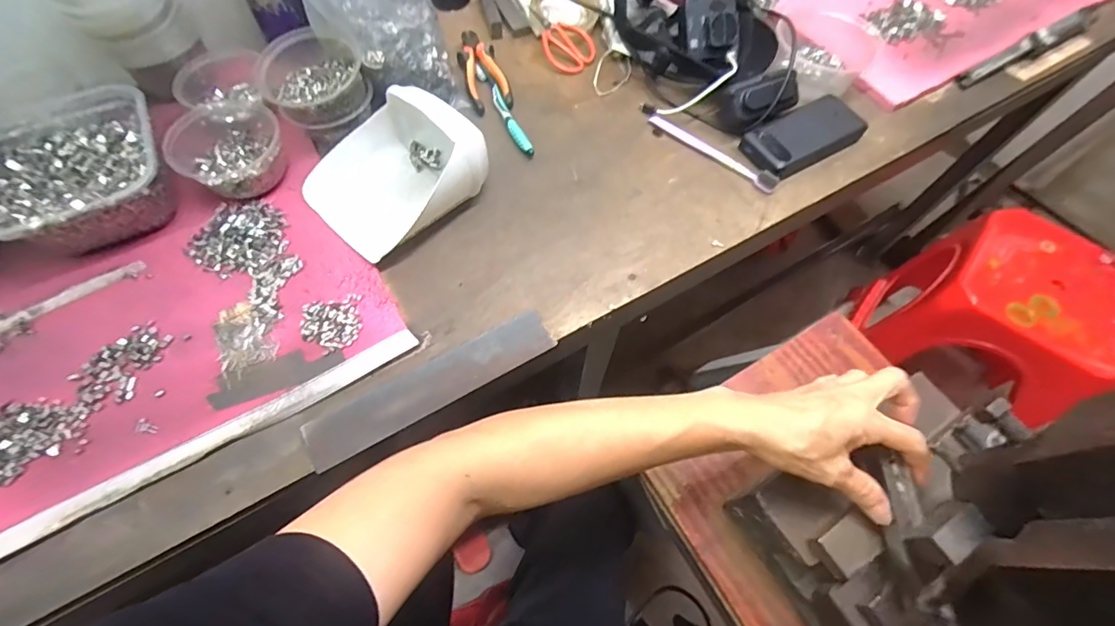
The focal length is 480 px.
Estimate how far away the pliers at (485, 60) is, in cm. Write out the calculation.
Opposite edges: (464, 31), (511, 107)
Physical size parallel to the image plane: about 12.2 cm
Size in pixels = sqrt((511 - 464)^2 + (107 - 31)^2) = 89 px
Depth = focal length * physical size / size in pixels = 480 * 12.2 / 89 = 65.8 cm
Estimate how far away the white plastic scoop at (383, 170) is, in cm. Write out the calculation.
Opposite edges: (460, 112), (340, 237)
Physical size parallel to the image plane: about 18.9 cm
Size in pixels = sqrt((460 - 340)^2 + (237 - 112)^2) = 173 px
Depth = focal length * physical size / size in pixels = 480 * 18.9 / 173 = 52.4 cm
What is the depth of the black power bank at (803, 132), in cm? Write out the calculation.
Opposite edges: (751, 162), (853, 111)
Physical size parallel to the image plane: about 14.5 cm
Size in pixels = sqrt((853 - 751)^2 + (162 - 111)^2) = 114 px
Depth = focal length * physical size / size in pixels = 480 * 14.5 / 114 = 61.1 cm
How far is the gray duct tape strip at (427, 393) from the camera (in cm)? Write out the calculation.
Opposite edges: (307, 454), (545, 327)
Physical size parallel to the image plane: about 26.5 cm
Size in pixels = sqrt((545 - 307)^2 + (454 - 327)^2) = 270 px
Depth = focal length * physical size / size in pixels = 480 * 26.5 / 270 = 47.1 cm
